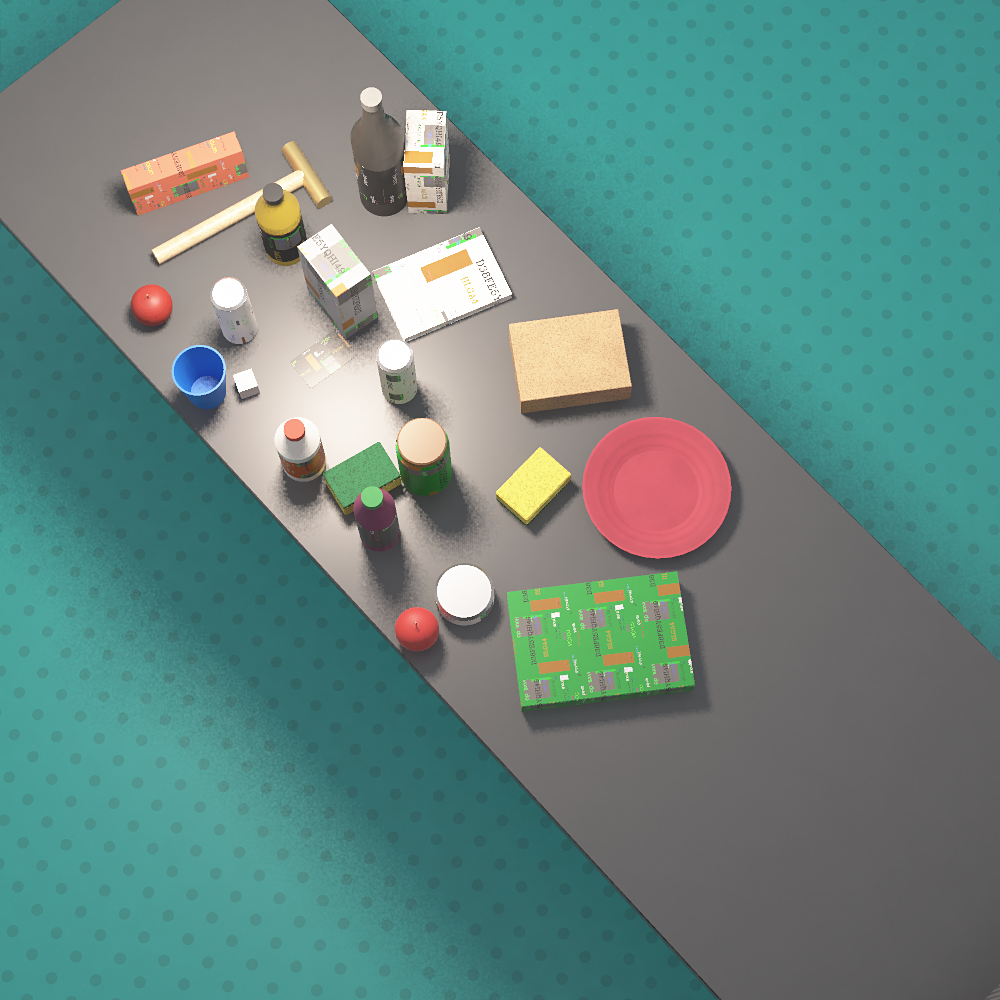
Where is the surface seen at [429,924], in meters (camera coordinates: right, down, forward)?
(-0.117, 0.704, 3.362)

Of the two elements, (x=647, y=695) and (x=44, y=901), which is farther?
(x=44, y=901)

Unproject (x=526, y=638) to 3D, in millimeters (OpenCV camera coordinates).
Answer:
(37, 195, 2857)

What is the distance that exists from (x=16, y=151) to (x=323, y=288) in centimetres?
58.2

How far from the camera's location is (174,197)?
3086mm

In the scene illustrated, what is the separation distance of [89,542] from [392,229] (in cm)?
88.4

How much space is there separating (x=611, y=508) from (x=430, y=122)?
62.4 cm

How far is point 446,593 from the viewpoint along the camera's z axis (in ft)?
9.433

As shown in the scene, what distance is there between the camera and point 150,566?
11.659 ft

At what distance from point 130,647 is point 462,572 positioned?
0.871m

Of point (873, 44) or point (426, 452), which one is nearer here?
point (426, 452)

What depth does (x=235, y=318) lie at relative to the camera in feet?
9.629

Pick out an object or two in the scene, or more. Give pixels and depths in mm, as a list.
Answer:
- cup (201,375): 3008 mm
- bottle (378,157): 2913 mm

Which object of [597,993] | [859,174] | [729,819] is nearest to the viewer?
[729,819]

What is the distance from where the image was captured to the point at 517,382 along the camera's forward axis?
2.966m

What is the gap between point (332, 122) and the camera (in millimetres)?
3142

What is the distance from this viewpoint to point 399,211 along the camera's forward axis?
3095mm

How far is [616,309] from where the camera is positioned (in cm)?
298.7
